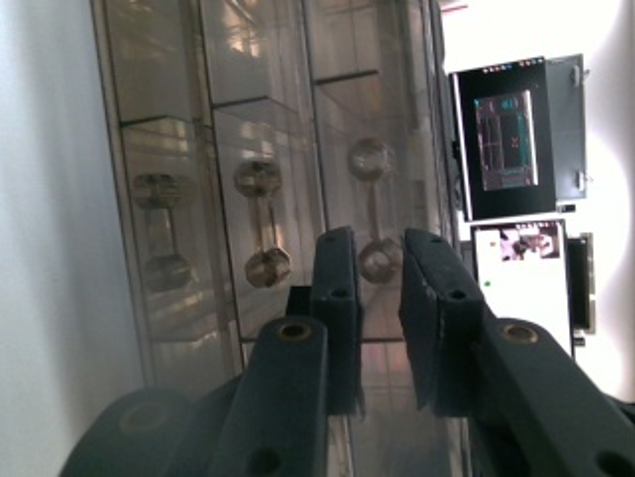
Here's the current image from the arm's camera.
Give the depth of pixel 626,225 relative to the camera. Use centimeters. 334
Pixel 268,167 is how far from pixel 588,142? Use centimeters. 402
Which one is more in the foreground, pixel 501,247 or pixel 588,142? pixel 501,247
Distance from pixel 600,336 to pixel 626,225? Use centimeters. 95
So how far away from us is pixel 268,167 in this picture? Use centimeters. 11
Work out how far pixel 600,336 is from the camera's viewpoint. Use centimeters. 349
